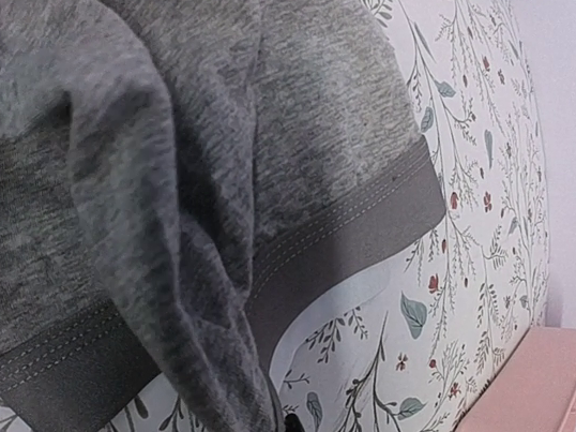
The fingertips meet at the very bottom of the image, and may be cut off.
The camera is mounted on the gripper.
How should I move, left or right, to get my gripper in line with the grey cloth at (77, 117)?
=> left
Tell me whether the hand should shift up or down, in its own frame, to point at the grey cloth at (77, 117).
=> up
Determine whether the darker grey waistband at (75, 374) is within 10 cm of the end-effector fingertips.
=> yes
